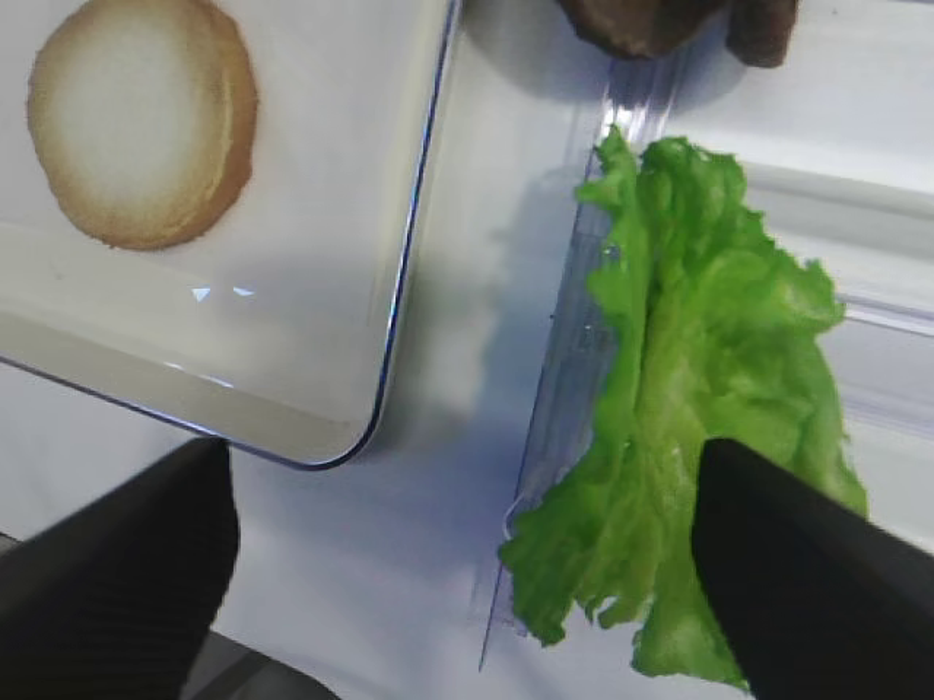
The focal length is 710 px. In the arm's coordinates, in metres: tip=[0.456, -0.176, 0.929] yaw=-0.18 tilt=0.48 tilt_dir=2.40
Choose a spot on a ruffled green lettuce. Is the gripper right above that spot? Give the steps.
Ruffled green lettuce: at (702, 379)
Spot straight below the gripper: (608, 366)
Offset right in the image ≈ 0.034 m
Offset up in the image ≈ 0.012 m
Image right, in the arm's axes = (cos(yaw), sin(yaw)) = (cos(-0.18), sin(-0.18)) = (0.984, -0.179)
Image up, in the arm's axes = (-sin(yaw), cos(yaw)) = (0.179, 0.984)
Move = offset right × image right + offset up × image up = 0.034 × (0.984, -0.179) + 0.012 × (0.179, 0.984) = (0.036, 0.006) m
New position = tip + move = (0.456, -0.176) + (0.036, 0.006) = (0.492, -0.170) m
Distance to move = √(0.036² + 0.006²) = 0.036 m
Lined up (within 0.02 m)? 0.036 ≥ 0.02, so no
